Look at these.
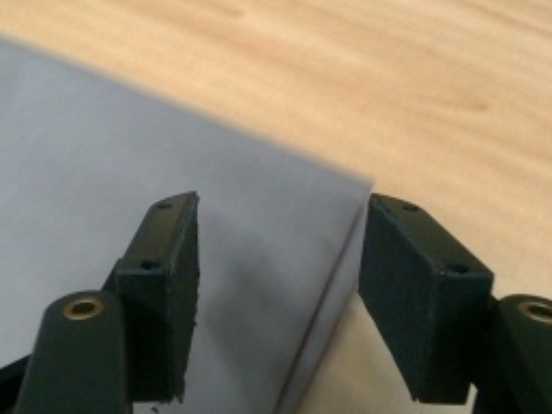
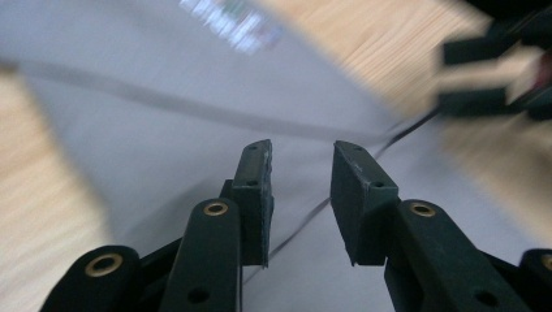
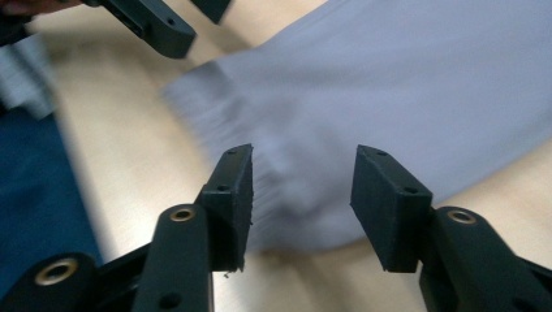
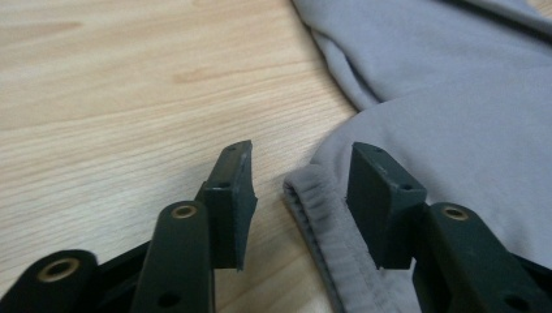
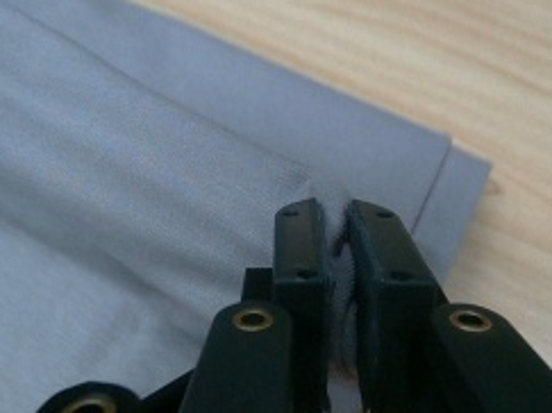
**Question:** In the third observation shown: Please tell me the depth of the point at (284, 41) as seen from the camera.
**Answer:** 9 in

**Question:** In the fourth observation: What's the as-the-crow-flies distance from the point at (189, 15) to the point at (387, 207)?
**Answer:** 6 in

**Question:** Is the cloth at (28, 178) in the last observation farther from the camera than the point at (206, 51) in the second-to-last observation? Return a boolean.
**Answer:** False

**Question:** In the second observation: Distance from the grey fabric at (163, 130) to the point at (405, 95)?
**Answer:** 8 in

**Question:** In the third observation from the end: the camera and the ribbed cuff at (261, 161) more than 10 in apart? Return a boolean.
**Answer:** False

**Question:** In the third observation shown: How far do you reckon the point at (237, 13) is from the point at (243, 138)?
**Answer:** 6 in

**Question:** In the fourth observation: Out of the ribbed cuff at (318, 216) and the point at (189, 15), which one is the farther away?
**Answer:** The point at (189, 15)

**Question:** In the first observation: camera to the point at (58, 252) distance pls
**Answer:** 5 in

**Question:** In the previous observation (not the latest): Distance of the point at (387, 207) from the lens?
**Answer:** 3 in

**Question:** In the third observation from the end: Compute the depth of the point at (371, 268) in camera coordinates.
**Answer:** 5 in

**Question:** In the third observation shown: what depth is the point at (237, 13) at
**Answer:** 10 in

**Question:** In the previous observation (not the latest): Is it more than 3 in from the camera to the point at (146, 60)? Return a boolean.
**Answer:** True

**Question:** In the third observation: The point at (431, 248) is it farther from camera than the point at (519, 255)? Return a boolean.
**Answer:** False

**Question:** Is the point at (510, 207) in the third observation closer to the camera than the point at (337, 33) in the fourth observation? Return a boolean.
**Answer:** True

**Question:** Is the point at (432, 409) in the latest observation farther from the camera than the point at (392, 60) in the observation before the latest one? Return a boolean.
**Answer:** False

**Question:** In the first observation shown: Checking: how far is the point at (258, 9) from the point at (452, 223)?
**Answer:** 4 in

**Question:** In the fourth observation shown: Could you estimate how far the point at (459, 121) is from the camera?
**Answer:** 6 in

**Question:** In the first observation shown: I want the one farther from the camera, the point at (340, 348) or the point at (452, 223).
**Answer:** The point at (452, 223)

